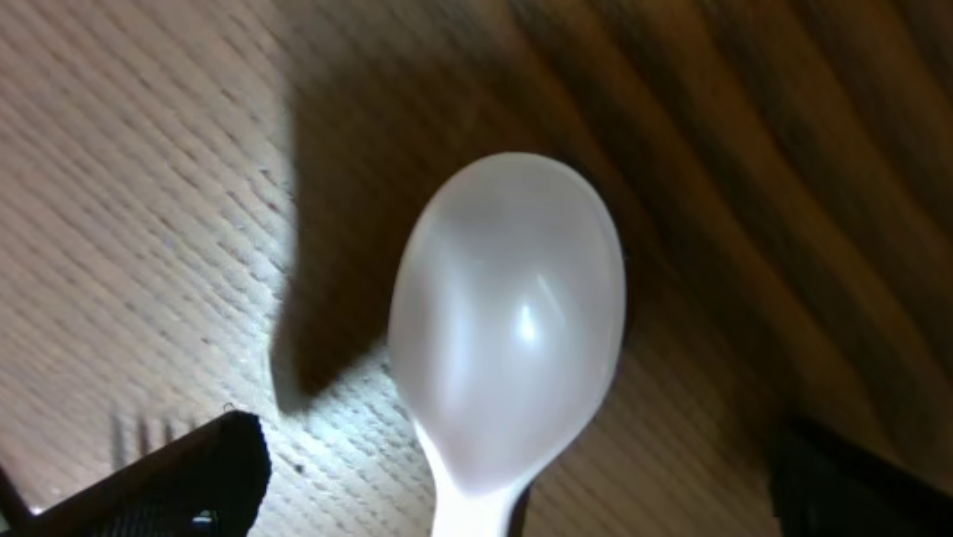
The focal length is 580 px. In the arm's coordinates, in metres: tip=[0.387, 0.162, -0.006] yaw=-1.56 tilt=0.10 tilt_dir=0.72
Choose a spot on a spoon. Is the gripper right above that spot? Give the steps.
Spoon: at (510, 294)
Spot straight below the gripper: (506, 444)
Gap right in the picture ≈ 0.001 m
Gap up in the picture ≈ 0.031 m
Picture right, in the arm's axes = (cos(yaw), sin(yaw)) = (cos(-1.56), sin(-1.56)) = (0.011, -1.000)
Picture up, in the arm's axes = (-sin(yaw), cos(yaw)) = (1.000, 0.011)
Move = gap right × picture right + gap up × picture up = 0.001 × (0.011, -1.000) + 0.031 × (1.000, 0.011) = (0.031, -0.001) m
Goal = tip + move = (0.387, 0.162) + (0.031, -0.001) = (0.418, 0.161) m
Distance to move = √(0.031² + (-0.001)²) = 0.031 m
Lined up (within 0.02 m)? 0.031 ≥ 0.02, so no
